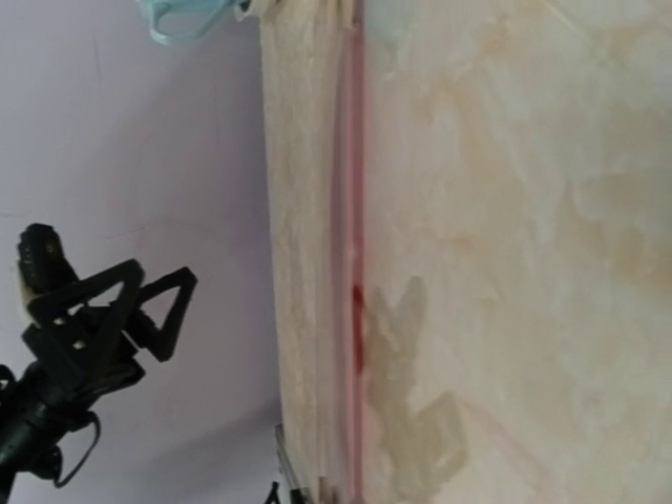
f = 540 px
The difference in camera distance, the point at (453,82) minus the point at (521,172), is 3.2 cm.
The distance between the lens and the point at (357,196) is 30.0 cm.
The actual distance between the point at (357,196) and the point at (491,260) is close to 13.4 cm.
Between the point at (302,442) and the point at (551,377), the distance is 43.2 cm.
The 3D distance between the point at (453,82) and the point at (98,271) comes to 51.6 cm.
From the camera's viewpoint, the closer of the point at (551,377) and the point at (302,442) is the point at (551,377).
In the depth comparison of the point at (98,271) and the point at (491,260), the closer one is the point at (491,260).
